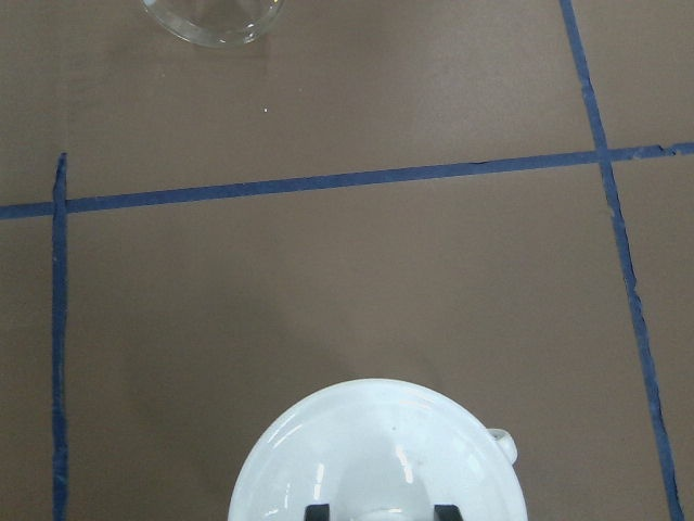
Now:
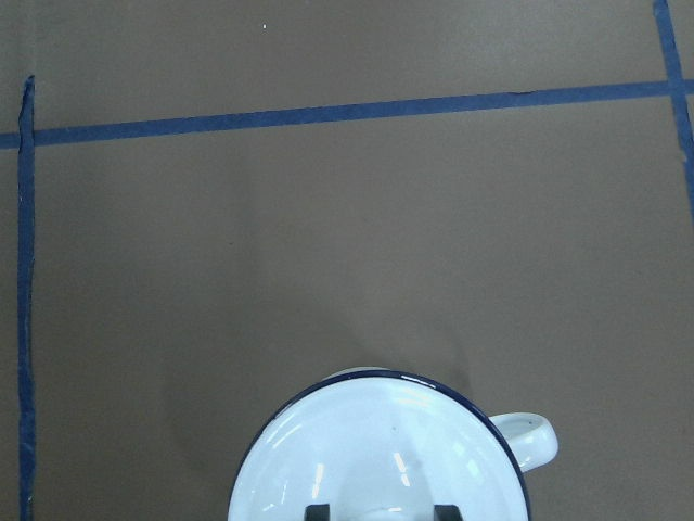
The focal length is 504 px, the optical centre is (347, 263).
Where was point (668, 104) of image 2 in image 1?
[597, 170]
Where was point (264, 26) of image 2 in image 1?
[265, 110]
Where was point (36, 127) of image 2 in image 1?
[68, 197]
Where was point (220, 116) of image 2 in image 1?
[229, 185]
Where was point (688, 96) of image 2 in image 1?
[612, 162]
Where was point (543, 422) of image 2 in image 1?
[506, 435]
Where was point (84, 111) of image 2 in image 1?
[110, 182]
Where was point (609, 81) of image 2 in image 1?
[550, 152]
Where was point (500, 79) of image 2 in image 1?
[461, 152]
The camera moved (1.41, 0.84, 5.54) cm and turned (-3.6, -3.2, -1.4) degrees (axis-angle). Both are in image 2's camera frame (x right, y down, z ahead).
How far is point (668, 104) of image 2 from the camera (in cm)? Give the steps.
In image 1: (597, 170)
Lens distortion: small
With the camera's turn undone = (597, 170) rotated by (3.6, 3.2, 1.4) degrees = (640, 140)
Shift in y = 140 − 104 = 36 px
Pixels from centre = 140 − 263 = -123 px
Depth = (focal length × move down − pixels from centre × move ahead) ÷ shift = (504 × 0.84 − (-123) × 5.54) ÷ 36 = (423.36 − (-681.42)) ÷ 36 = 1104.78 ÷ 36 = 30.7 cm
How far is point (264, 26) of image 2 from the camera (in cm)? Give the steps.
In image 1: (265, 110)
Lens distortion: small
With the camera's turn undone = (265, 110) rotated by (3.6, 3.2, 1.4) degrees = (296, 74)
Shift in y = 74 − 26 = 48 px
Pixels from centre = 74 − 263 = -189 px
Depth = (focal length × move down − pixels from centre × move ahead) ÷ shift = (504 × 0.84 − (-189) × 5.54) ÷ 48 = (423.36 − (-1047.06)) ÷ 48 = 1470.42 ÷ 48 = 30.6 cm
